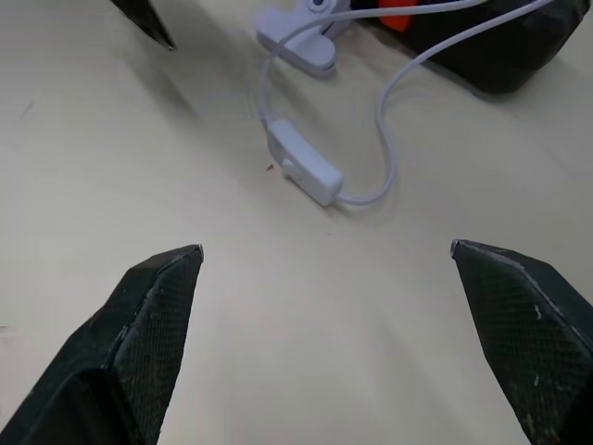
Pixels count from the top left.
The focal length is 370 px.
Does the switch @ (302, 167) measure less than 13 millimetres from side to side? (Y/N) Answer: N
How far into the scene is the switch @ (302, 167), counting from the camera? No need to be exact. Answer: about 23 centimetres
